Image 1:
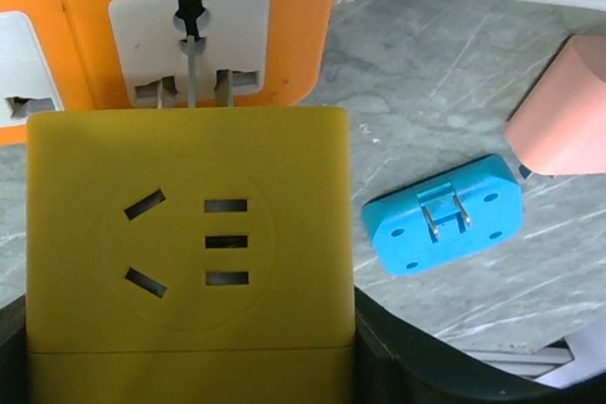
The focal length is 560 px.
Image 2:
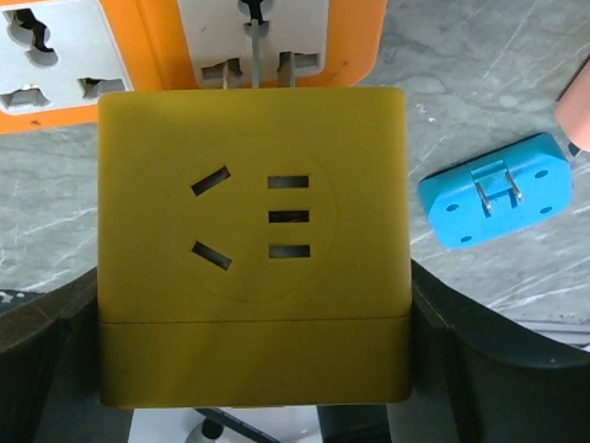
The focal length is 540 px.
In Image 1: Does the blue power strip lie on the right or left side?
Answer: right
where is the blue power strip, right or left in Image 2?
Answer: right
